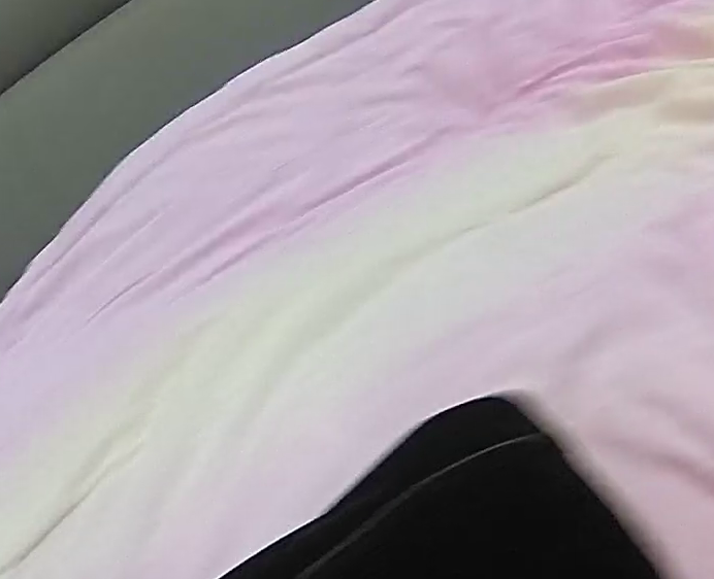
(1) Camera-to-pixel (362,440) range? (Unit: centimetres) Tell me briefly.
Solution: Approximately 37.3 centimetres.
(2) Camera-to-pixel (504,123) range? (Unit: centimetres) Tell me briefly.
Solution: Approximately 63.2 centimetres.
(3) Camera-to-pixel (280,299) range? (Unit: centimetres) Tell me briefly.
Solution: Approximately 54.3 centimetres.
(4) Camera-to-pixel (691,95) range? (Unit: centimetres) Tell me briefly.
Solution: Approximately 48.9 centimetres.
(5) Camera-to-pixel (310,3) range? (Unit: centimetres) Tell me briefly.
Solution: Approximately 104.1 centimetres.
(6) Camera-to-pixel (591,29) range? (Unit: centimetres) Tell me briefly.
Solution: Approximately 65.3 centimetres.
